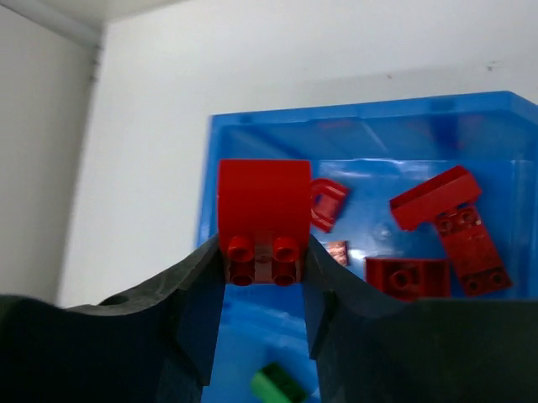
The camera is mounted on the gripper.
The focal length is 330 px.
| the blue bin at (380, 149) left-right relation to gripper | right |
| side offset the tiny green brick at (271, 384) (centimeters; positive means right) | 0.2 |
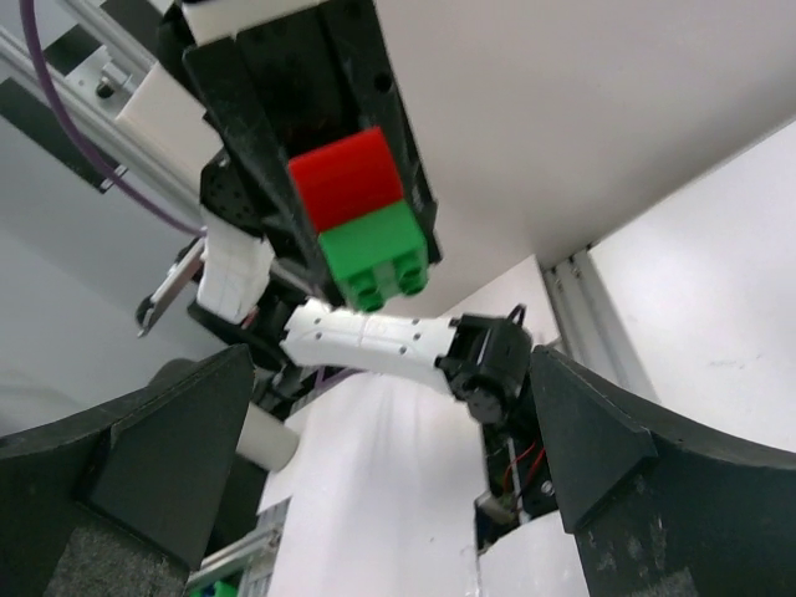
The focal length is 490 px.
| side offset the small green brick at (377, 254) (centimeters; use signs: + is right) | -0.5 |
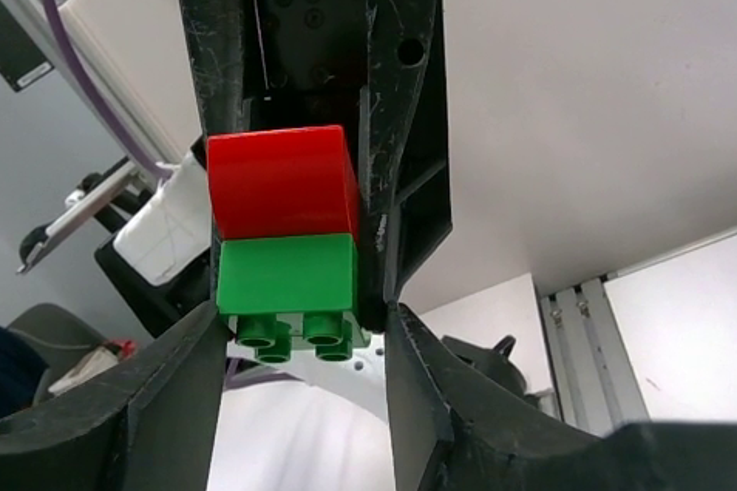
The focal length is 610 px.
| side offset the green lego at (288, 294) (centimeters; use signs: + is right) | -0.3 |
